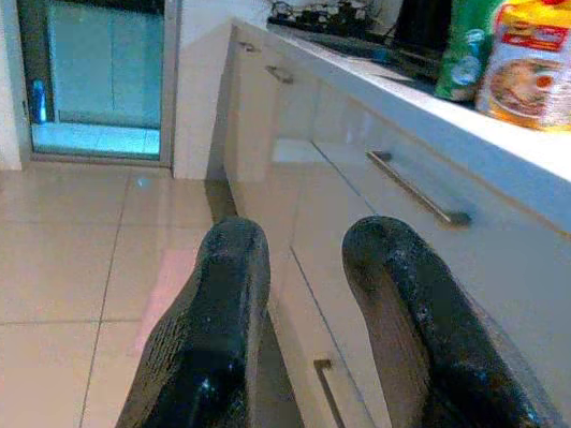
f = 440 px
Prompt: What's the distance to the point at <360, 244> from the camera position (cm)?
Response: 9.8 cm

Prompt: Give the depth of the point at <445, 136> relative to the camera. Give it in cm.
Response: 45.4 cm

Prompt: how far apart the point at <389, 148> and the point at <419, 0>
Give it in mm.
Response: 412 mm

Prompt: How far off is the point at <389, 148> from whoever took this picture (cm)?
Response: 58.0 cm

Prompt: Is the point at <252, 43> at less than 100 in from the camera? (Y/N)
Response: Y

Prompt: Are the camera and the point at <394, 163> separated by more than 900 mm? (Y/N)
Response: N

